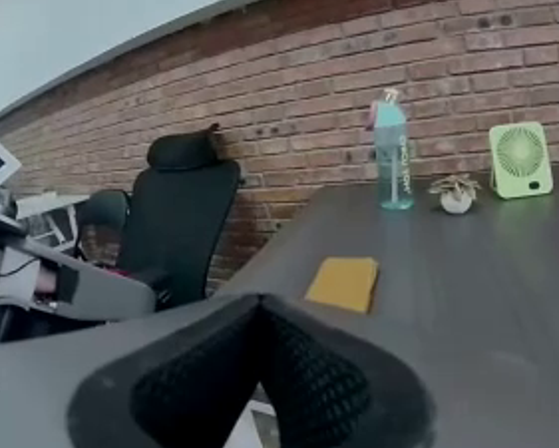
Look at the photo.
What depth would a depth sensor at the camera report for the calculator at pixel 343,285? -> approx. 400 mm
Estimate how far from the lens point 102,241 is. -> approx. 1710 mm
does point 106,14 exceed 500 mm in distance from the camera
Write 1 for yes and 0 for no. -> 1
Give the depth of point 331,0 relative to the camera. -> approx. 798 mm
